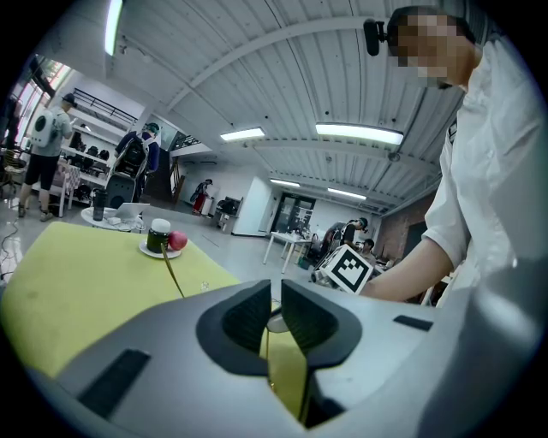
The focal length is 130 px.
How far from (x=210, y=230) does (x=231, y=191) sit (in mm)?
1421

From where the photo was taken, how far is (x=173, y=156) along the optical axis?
14.721ft

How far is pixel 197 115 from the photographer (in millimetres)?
2154

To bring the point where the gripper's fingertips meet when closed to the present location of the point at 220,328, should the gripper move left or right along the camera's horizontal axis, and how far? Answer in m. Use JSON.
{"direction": "left", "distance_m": 0.034}

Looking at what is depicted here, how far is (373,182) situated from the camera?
8.725ft

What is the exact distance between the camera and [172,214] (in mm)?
2934

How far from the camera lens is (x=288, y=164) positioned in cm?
346.4

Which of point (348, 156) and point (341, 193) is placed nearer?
point (348, 156)

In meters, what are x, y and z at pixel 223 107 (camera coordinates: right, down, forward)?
(-0.942, -2.037, 1.867)

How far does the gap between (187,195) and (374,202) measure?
658.3 cm

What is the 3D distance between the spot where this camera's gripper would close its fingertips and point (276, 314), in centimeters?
14.1

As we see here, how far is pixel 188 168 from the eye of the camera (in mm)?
4713

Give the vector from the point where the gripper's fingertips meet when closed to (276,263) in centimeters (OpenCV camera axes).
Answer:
(3.6, 97.4, 269.5)

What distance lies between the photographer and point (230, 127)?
2.44m

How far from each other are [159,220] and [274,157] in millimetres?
3422

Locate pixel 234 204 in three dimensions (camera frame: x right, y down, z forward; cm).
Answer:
(-124.4, -39.1, 391.2)

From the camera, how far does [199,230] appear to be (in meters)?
3.06

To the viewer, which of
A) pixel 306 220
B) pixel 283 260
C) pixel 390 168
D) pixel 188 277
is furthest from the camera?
pixel 306 220

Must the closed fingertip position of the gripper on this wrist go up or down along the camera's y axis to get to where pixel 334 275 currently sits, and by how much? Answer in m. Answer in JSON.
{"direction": "down", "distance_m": 0.035}

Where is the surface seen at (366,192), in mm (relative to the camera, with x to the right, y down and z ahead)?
(2549, -682, 3124)

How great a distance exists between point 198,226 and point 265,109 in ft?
10.84

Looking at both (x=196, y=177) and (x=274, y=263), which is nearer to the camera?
(x=274, y=263)

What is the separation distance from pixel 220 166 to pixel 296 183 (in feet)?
9.08

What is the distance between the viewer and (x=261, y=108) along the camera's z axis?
1.76 meters

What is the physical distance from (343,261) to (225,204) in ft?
13.44

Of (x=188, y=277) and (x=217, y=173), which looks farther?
(x=217, y=173)

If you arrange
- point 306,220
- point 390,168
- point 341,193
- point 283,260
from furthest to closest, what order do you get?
point 306,220, point 341,193, point 283,260, point 390,168
